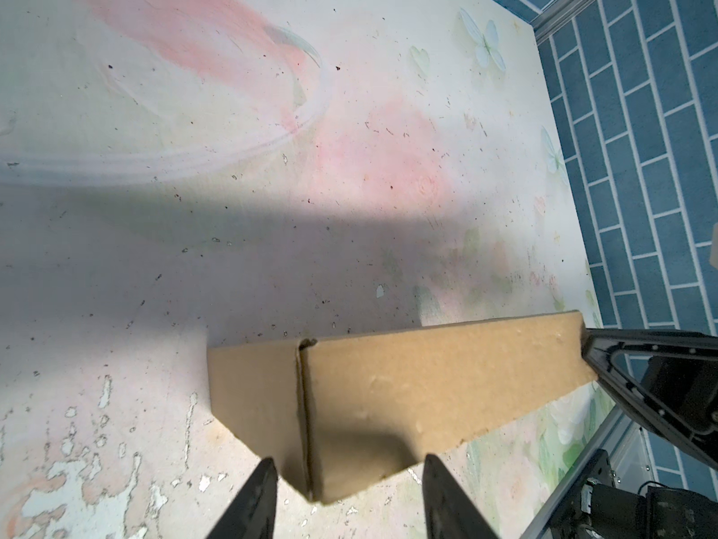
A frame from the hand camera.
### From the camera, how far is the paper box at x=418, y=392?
10.2 centimetres.

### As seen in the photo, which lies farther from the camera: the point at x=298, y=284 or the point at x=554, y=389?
The point at x=298, y=284.

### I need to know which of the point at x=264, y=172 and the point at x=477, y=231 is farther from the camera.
The point at x=477, y=231.

